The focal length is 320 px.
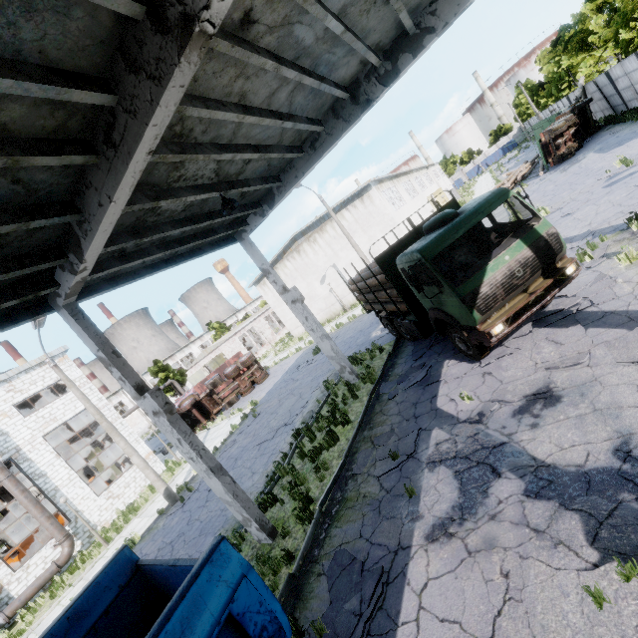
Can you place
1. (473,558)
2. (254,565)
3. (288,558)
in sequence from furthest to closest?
(254,565), (288,558), (473,558)

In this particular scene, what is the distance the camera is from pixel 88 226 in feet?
18.6

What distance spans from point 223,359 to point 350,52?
40796mm

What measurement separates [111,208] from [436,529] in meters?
7.72

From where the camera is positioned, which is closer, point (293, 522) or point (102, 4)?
point (102, 4)

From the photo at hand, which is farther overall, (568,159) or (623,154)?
(568,159)

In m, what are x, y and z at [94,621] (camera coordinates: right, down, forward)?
(-2.79, 3.75, 3.95)

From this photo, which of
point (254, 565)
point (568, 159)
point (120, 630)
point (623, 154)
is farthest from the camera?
point (568, 159)

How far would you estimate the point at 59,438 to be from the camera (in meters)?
30.0

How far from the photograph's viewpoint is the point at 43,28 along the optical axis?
3.37 meters

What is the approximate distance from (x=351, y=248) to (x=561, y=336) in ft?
73.8

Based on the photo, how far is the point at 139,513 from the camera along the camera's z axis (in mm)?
17469

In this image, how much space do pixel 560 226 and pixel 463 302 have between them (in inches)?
404

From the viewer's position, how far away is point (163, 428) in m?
7.77

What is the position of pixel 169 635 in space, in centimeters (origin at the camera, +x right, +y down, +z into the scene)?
(-112, 237, 239)

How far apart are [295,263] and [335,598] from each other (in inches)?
1119

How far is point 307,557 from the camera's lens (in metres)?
6.83

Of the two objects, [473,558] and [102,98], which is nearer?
[102,98]

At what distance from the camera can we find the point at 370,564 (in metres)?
5.70

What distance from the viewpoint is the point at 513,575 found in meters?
4.16

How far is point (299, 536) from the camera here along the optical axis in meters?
7.57

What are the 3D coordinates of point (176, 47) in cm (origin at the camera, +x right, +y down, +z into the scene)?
(-163, -311, 365)

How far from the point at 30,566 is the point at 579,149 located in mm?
45638
